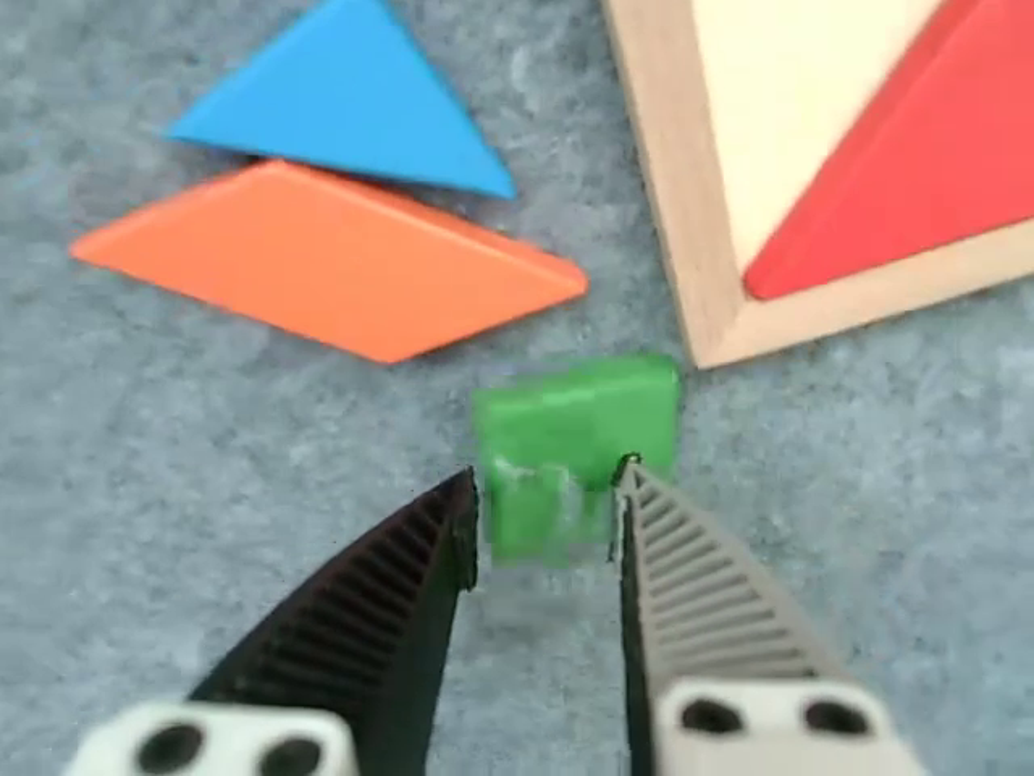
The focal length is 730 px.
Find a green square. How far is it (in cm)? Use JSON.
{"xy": [554, 432], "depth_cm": 12.1}
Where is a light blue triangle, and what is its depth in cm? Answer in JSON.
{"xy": [343, 96], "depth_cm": 9.4}
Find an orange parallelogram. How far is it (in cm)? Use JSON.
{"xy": [335, 259], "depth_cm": 10.7}
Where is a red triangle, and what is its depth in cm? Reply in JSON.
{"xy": [931, 170], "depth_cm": 10.2}
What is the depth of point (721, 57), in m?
0.098
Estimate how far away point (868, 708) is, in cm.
7.3
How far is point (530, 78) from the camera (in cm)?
10.2
